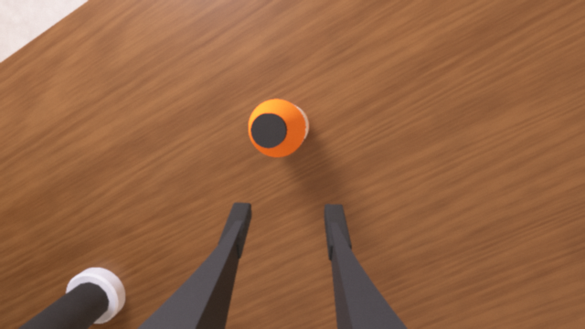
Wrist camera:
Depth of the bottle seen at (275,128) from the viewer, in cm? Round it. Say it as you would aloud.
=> twenty-four centimetres
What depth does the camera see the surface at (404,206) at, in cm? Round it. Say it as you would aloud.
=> forty centimetres
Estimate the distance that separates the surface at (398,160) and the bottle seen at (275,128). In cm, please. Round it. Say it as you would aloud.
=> twenty-three centimetres
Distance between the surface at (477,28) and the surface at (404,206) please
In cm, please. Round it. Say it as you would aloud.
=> twenty-five centimetres
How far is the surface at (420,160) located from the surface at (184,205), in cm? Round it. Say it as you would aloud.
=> thirty-five centimetres
